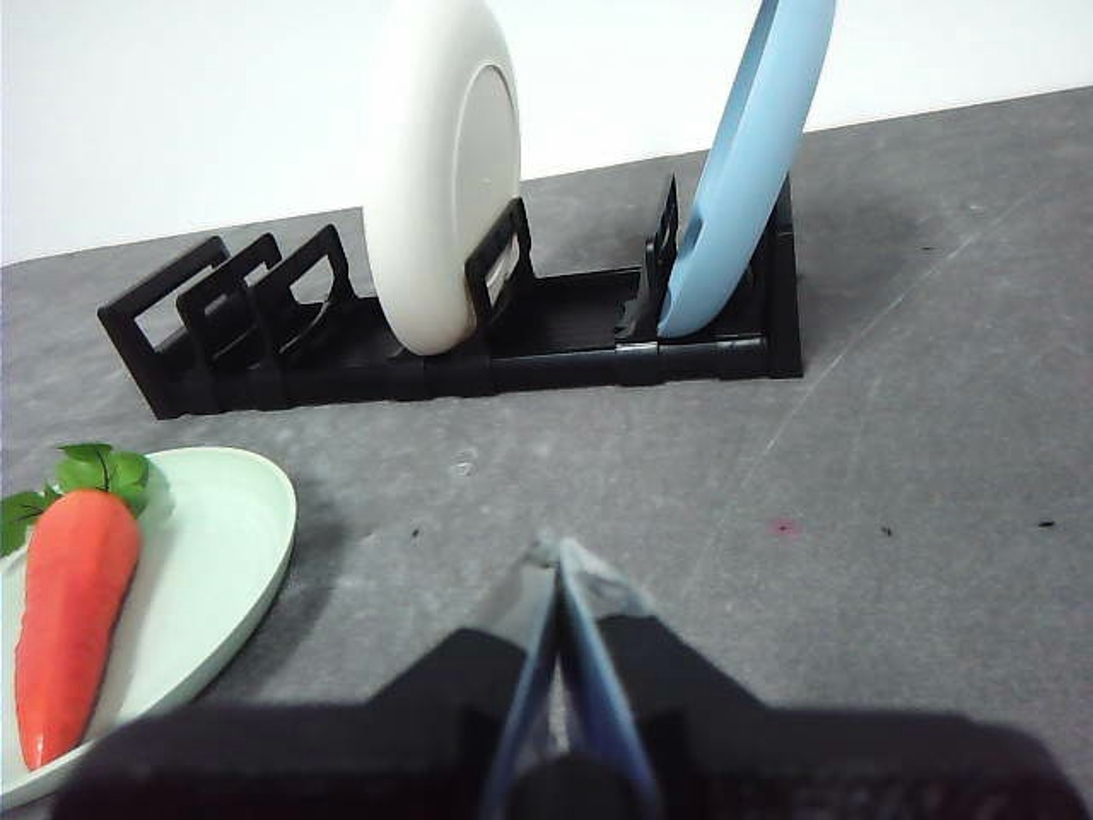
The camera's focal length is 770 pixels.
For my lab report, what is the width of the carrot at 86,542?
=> 3.2 cm.
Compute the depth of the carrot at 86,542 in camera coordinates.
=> 32.9 cm.
